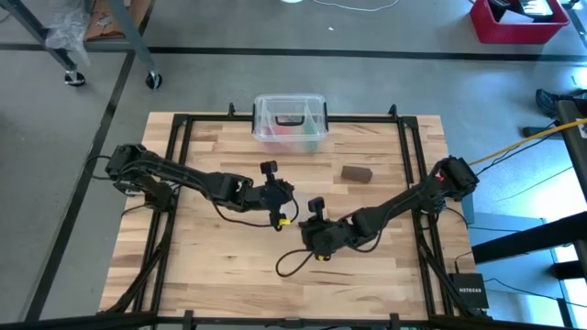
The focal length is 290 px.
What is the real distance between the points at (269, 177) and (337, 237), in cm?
25.2
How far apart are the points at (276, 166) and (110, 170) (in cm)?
40.2
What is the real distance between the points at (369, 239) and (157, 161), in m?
0.540
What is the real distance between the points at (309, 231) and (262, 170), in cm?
21.4
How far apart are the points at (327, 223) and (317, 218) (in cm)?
4.1
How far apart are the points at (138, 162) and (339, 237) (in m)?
0.499
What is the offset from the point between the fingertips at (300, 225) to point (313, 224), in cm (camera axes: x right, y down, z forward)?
3.6, -1.8, -7.3
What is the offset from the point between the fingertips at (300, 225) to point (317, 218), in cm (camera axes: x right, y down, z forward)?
5.0, -3.3, -6.8
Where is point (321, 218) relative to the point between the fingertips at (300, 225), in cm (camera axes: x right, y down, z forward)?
6.0, -3.3, -7.0
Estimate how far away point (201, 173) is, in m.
0.691
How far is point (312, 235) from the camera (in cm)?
79.7
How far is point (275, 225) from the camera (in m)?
0.823
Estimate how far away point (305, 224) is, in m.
0.891
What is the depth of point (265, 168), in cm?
81.9
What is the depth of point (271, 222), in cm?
83.3
